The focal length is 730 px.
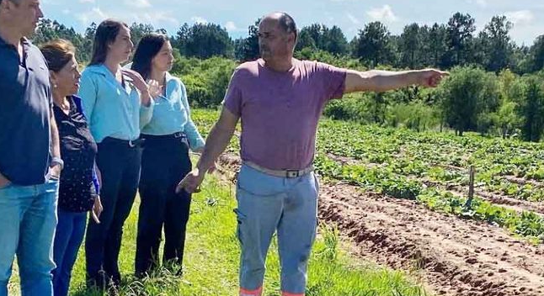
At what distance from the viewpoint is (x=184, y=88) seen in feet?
18.3

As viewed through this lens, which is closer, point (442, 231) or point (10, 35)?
point (10, 35)

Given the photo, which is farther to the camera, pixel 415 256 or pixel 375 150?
pixel 375 150

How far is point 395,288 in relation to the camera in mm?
5795

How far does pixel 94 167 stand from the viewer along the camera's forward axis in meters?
4.48

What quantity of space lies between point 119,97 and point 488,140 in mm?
29928

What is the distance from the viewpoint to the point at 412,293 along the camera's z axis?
550 cm

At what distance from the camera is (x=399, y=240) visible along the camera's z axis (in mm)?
9319

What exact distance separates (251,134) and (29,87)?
3.95 ft

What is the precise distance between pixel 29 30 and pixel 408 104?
4509 centimetres

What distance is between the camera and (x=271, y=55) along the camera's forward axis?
13.6 feet

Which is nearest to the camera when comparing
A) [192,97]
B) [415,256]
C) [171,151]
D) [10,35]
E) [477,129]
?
[10,35]

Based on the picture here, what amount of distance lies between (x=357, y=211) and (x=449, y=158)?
37.4 feet

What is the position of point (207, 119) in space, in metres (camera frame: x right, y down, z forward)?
(-3.19, -1.38, 38.12)

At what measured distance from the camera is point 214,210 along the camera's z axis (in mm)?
9529

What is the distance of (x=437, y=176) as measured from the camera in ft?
56.2

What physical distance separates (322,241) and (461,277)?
66.4 inches

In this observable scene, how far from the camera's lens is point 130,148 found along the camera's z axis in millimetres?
5021

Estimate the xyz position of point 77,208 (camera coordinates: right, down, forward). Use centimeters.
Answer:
(-111, 36, 436)

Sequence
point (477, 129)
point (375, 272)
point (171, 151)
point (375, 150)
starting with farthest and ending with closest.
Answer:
point (477, 129)
point (375, 150)
point (375, 272)
point (171, 151)

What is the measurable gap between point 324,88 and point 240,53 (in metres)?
78.3

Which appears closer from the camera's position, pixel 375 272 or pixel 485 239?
pixel 375 272

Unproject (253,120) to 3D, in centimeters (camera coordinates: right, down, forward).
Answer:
(-9, -15, 422)
